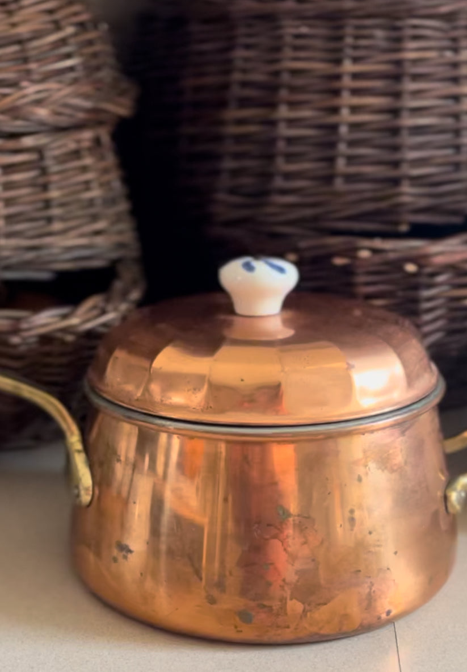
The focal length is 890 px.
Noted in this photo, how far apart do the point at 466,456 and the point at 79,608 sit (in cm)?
34

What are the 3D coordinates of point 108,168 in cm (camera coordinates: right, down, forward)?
(-9, -12, 65)

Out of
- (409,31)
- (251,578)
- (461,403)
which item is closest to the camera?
(251,578)

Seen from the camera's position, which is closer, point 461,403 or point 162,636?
point 162,636

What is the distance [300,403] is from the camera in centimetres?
44

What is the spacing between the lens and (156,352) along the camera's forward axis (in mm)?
466

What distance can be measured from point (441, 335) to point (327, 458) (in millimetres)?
274

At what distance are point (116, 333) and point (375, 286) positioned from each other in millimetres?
234

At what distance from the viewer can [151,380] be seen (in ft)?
1.50

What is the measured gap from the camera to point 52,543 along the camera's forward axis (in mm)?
578

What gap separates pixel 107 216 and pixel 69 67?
0.35ft

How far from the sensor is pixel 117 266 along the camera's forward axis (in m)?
0.66

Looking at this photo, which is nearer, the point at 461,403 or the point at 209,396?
the point at 209,396

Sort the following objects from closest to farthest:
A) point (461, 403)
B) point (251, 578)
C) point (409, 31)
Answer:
point (251, 578) < point (409, 31) < point (461, 403)

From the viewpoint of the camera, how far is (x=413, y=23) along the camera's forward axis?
0.64 meters

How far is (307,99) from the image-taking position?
2.15ft

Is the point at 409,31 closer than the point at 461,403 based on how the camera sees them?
Yes

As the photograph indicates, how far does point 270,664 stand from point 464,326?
34 centimetres

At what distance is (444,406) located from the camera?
2.50ft

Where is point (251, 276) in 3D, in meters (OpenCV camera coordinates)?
(0.01, -0.03, 0.50)

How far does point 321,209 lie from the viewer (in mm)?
674

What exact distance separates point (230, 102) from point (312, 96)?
0.07 m

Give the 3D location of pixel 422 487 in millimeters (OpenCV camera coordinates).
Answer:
(101, 81, 480)
